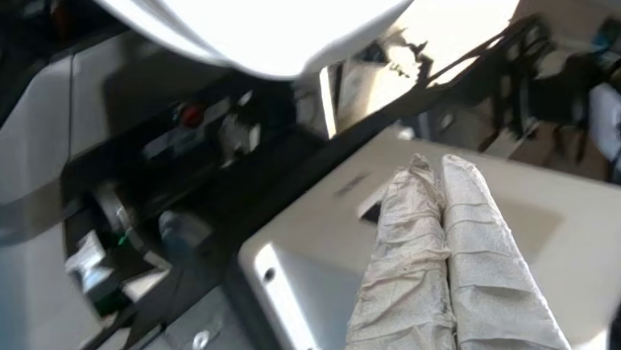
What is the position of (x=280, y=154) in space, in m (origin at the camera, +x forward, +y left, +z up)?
(0.532, 0.027, 0.020)

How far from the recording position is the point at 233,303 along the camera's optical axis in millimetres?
392

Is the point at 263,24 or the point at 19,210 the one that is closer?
the point at 263,24

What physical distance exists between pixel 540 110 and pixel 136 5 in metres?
0.481

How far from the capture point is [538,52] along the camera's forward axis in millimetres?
580

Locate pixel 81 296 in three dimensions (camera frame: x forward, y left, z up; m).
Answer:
(0.611, 0.250, -0.135)

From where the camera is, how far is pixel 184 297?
1.237 feet

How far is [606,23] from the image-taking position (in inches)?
41.49

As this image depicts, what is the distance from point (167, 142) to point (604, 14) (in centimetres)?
95.5

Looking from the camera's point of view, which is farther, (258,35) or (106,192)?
(106,192)

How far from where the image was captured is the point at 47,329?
1.972 feet

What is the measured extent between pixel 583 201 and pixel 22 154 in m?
0.428

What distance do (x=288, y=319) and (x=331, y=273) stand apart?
8.5 centimetres

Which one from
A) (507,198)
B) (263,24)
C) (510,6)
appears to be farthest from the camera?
(510,6)

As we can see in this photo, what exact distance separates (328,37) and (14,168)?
1.014ft

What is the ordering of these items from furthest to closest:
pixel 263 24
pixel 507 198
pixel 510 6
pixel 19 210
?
pixel 510 6 > pixel 19 210 > pixel 507 198 > pixel 263 24

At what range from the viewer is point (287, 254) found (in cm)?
38.2

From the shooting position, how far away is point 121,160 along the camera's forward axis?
544 mm

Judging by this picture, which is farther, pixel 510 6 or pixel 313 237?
pixel 510 6

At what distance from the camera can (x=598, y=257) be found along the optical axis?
0.907 feet

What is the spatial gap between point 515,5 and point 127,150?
966 millimetres

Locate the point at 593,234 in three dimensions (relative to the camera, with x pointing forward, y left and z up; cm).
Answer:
(29.2, -17.0, -3.5)

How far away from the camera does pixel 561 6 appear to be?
110.6cm
